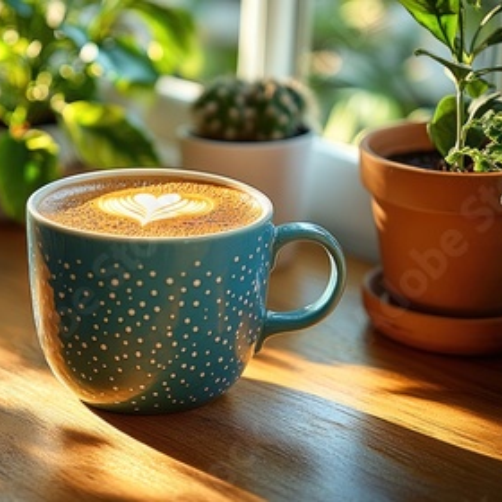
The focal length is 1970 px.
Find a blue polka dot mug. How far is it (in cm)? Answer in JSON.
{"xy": [160, 284], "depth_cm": 82.0}
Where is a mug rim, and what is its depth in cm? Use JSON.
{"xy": [149, 174], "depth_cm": 89.3}
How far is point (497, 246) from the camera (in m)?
0.902
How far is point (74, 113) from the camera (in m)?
1.072
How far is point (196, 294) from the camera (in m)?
0.825
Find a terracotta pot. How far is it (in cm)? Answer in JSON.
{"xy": [443, 230], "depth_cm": 90.3}
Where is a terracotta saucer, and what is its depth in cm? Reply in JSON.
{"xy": [449, 327], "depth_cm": 91.8}
